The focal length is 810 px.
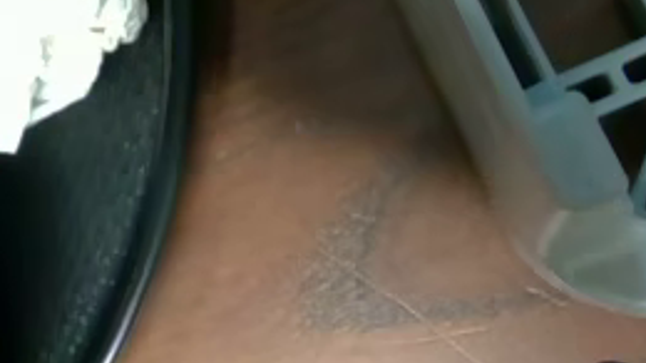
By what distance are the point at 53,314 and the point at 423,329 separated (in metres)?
0.10

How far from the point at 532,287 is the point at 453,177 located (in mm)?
32

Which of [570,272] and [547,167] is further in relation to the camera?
[570,272]

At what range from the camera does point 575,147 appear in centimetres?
13.2

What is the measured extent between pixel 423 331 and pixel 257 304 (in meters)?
0.04

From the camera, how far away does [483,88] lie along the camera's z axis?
0.13 meters

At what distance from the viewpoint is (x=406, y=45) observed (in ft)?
0.71

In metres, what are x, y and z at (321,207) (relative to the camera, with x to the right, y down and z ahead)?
(-0.001, 0.007, 0.219)

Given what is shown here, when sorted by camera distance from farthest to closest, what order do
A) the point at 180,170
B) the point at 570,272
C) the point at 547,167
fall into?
1. the point at 180,170
2. the point at 570,272
3. the point at 547,167

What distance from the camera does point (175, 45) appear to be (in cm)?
20.8

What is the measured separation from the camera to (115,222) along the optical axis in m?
0.22

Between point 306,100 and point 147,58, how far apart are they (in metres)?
0.04

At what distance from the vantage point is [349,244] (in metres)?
0.22

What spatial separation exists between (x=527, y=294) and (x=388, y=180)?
0.141 feet

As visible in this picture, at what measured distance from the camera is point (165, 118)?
0.21 m

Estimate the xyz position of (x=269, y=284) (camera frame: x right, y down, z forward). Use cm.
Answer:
(-1.5, 2.8, 22.0)

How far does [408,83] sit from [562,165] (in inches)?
3.53

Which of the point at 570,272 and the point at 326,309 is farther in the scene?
the point at 326,309

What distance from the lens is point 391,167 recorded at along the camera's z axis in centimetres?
21.6

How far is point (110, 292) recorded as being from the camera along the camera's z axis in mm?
219

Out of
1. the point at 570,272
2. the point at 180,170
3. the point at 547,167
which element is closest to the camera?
the point at 547,167

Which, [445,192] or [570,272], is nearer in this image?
[570,272]

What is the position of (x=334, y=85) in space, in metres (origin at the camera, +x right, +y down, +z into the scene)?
(0.002, -0.026, 0.219)
